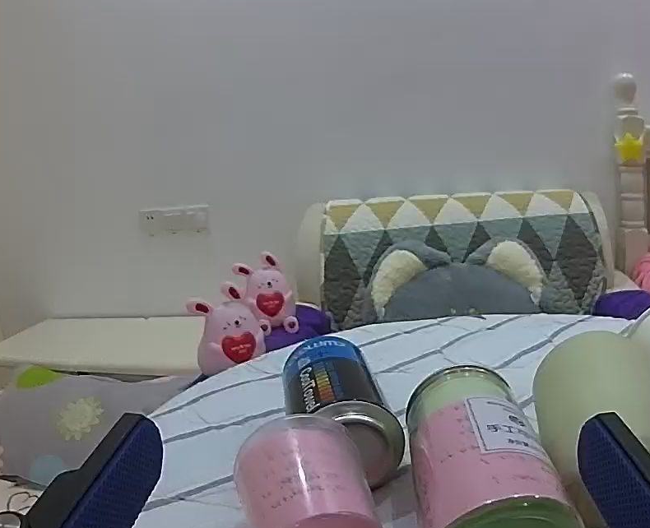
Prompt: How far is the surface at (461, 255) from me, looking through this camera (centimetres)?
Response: Looks like 108.2cm.

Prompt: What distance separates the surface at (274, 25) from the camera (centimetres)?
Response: 127.7cm.

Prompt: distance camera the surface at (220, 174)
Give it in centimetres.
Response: Around 140.7cm.

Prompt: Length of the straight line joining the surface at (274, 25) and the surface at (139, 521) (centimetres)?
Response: Around 130.0cm.

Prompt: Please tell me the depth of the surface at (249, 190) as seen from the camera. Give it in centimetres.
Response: That's 139.5cm.

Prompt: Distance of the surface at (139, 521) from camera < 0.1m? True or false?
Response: false

